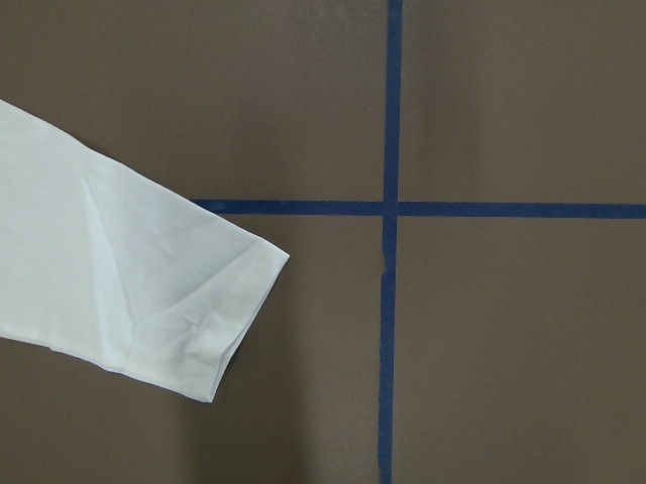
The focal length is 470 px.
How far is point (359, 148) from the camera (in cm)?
32.2
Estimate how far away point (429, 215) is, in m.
0.323
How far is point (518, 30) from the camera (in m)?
0.315
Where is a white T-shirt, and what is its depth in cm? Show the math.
Location: (124, 277)
Edge pixels: (53, 349), (145, 178)
Size in the image = √((145 − 53)² + (349 − 178)²) = 194 px
Actual size ≈ 14.1 cm
Distance = focal length × actual size ÷ size in the image = 470 × 14.1 ÷ 194 = 34.2 cm
